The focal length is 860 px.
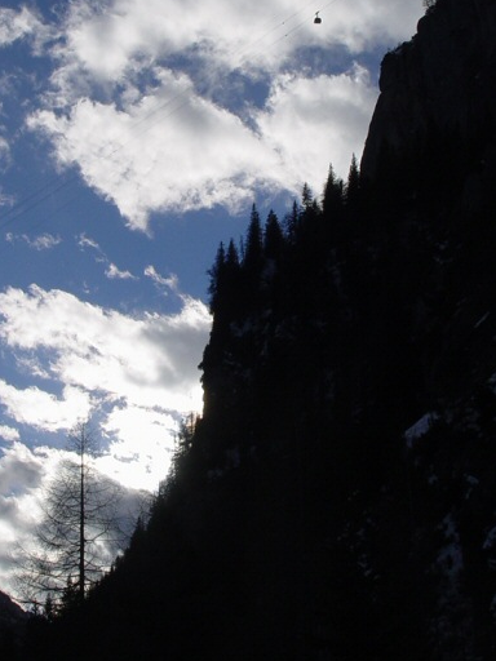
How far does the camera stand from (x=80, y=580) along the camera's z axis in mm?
27810

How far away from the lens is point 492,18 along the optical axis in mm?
70697

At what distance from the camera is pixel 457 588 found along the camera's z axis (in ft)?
104

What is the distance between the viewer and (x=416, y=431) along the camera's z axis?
42748 millimetres

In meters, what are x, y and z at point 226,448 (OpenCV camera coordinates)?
(-1.68, 9.03, 67.78)

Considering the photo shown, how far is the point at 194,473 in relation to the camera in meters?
69.2

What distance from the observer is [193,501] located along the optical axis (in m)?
63.1

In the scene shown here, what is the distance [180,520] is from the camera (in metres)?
57.8

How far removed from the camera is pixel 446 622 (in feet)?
99.0

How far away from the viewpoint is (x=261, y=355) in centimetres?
7292
